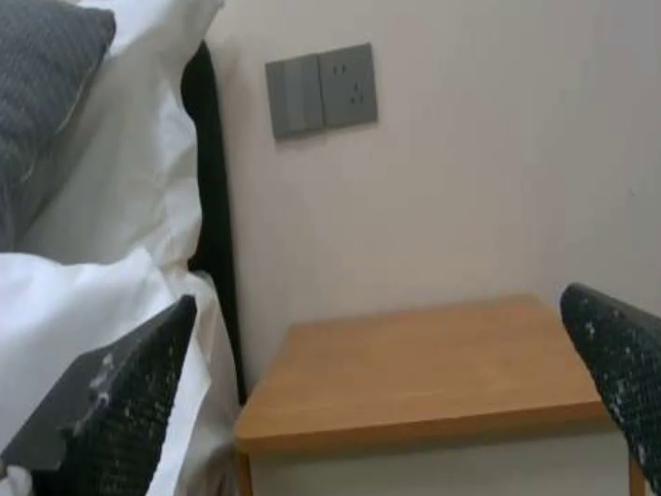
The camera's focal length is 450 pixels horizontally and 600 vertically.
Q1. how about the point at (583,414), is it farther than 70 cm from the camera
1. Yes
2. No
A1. 2.

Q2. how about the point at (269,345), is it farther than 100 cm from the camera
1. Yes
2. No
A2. 2.

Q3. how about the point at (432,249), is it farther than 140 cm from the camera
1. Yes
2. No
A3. 2.

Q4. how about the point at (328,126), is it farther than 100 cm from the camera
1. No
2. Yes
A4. 1.

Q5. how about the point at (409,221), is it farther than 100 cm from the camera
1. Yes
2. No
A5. 2.

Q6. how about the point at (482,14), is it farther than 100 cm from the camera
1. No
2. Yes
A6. 1.

